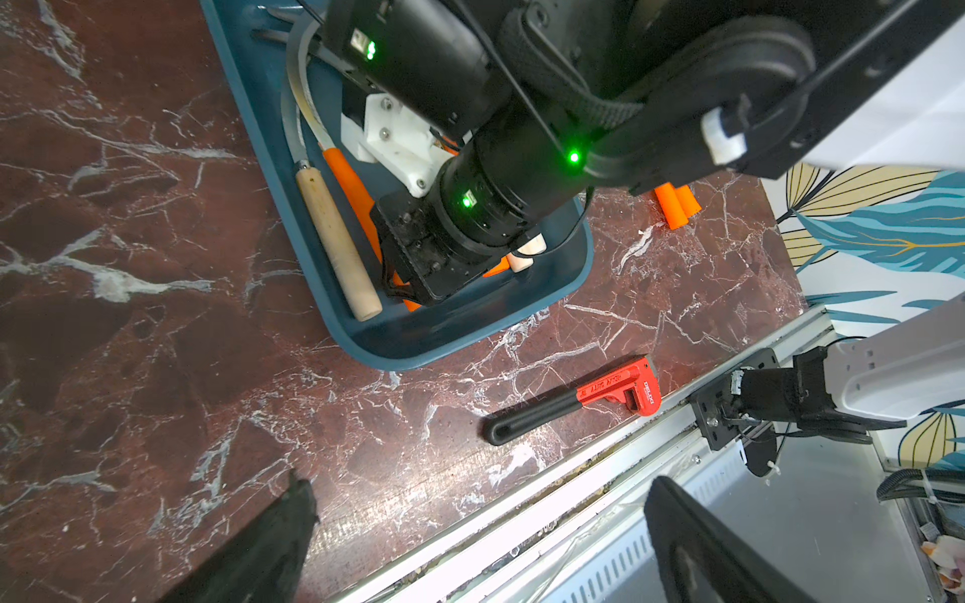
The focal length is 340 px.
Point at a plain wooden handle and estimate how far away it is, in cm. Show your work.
Pixel: (360, 294)
Edge pixels: (302, 169), (371, 317)
Apparent size = √((371 − 302)² + (317 − 169)²) = 163 px
Physical size ≈ 12.8 cm
Distance = focal length × physical size ÷ apparent size = 340 × 12.8 ÷ 163 = 26.7 cm
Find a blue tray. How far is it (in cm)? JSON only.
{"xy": [400, 340], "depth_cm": 29.5}
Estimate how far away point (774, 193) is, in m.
0.641
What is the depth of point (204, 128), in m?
0.276
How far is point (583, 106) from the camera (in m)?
0.113
